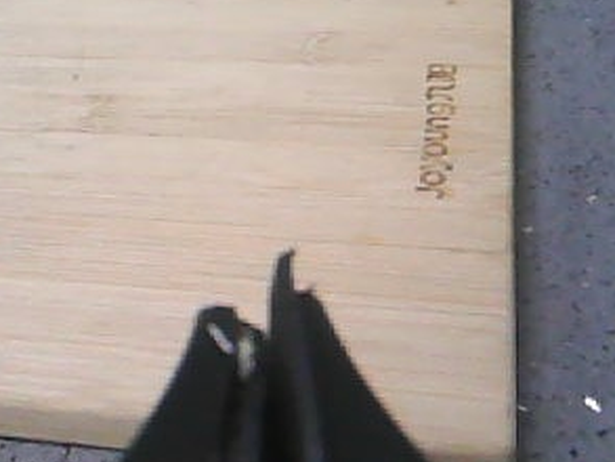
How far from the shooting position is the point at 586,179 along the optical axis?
0.345 meters

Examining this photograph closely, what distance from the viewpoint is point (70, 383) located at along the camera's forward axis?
0.910 feet

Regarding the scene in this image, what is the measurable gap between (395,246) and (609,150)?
0.097m

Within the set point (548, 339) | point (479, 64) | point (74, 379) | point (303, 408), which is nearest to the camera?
point (303, 408)

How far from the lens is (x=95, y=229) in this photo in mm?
318

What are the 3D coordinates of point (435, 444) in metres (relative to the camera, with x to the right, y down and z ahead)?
(0.030, 0.050, 0.259)

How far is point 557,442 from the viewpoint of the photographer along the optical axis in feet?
0.904

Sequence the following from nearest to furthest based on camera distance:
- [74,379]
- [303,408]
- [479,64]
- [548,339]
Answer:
[303,408], [74,379], [548,339], [479,64]

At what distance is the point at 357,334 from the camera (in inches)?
11.13

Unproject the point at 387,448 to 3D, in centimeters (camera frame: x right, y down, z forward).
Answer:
(0.6, 1.7, 8.6)

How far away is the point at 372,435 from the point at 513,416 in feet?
0.604

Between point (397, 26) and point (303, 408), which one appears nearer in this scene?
point (303, 408)

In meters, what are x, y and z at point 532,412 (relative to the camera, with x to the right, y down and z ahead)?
(0.058, 0.046, 0.282)

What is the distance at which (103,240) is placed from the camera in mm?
314

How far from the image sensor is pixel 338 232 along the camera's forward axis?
310 mm

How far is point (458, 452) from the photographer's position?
25.9 cm

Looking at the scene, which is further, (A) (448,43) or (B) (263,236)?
(A) (448,43)

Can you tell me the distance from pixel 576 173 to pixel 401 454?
0.910 ft

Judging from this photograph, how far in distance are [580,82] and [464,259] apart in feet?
0.389

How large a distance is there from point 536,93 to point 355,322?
139 mm

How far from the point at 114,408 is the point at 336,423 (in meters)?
0.193

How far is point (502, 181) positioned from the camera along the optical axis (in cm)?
32.2
